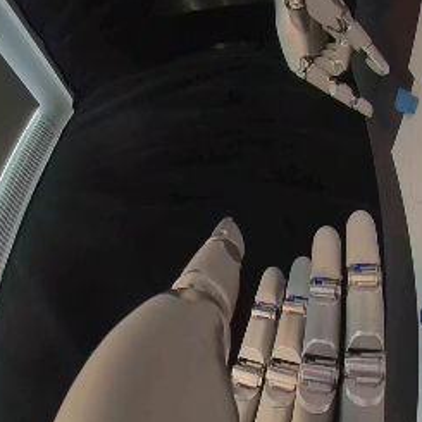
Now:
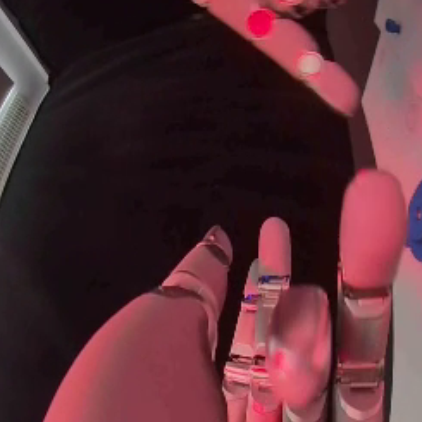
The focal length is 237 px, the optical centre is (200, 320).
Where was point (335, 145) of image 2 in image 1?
[360, 189]
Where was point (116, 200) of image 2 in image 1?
[137, 233]
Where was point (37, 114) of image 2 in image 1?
[61, 137]
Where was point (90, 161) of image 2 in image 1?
[113, 189]
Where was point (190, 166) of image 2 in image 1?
[213, 204]
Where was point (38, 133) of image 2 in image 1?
[63, 154]
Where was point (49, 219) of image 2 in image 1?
[70, 244]
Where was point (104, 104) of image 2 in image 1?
[128, 131]
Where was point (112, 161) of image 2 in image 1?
[135, 191]
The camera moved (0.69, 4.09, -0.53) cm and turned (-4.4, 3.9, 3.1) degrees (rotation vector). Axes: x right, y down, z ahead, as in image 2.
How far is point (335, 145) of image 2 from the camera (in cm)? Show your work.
Same point in image 1: (360, 189)
Lens distortion: too large to triangulate
Estimated depth ≈ 50.4 cm
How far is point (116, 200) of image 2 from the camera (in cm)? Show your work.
Same point in image 1: (137, 233)
Lens distortion: too large to triangulate
Estimated depth ≈ 67.2 cm
